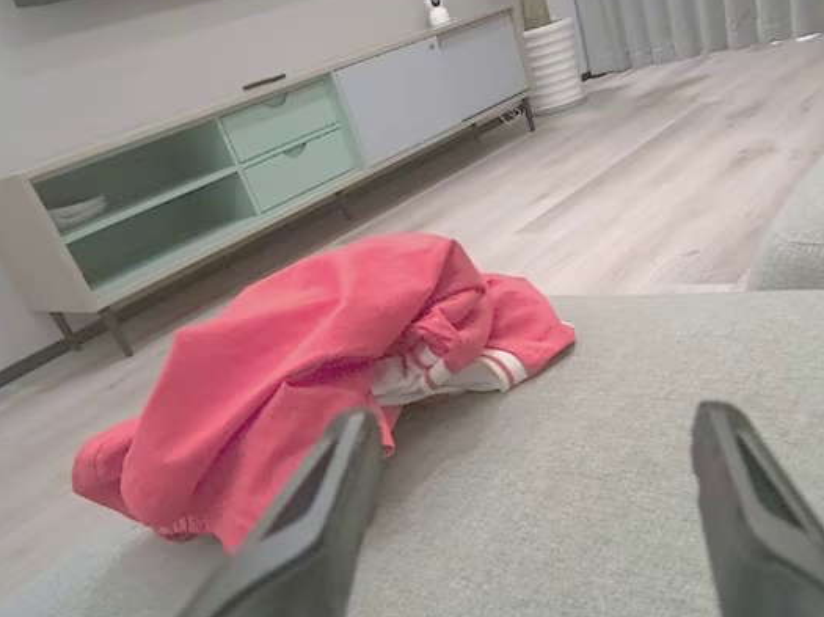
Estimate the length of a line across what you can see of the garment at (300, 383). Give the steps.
True size ≈ 22.5 cm
Opposite edges: (100, 501), (484, 276)
Size in the image = √((484 − 100)² + (501 − 276)²) = 445 px
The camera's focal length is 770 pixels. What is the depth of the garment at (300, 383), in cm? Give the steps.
Distance = focal length × true size / size in the image = 770 × 22.5 / 445 = 38.9 cm
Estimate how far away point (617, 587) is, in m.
0.264
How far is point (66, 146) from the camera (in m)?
2.181
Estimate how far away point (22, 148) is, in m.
2.093
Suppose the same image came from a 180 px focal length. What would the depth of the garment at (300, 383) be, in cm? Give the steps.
Distance = focal length × true size / size in the image = 180 × 22.5 / 445 = 9.1 cm
